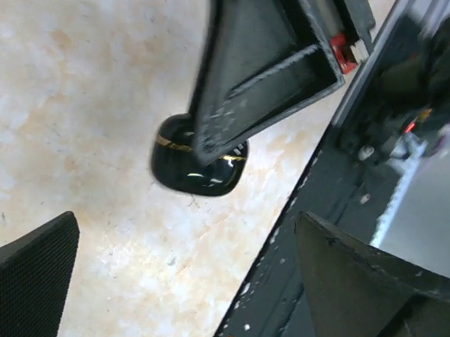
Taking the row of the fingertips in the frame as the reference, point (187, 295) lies below it.
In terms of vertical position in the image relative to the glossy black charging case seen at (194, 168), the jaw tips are further down.
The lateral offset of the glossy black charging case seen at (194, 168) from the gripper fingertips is 4 mm to the right.
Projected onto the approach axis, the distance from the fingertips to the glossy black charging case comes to 50 mm.
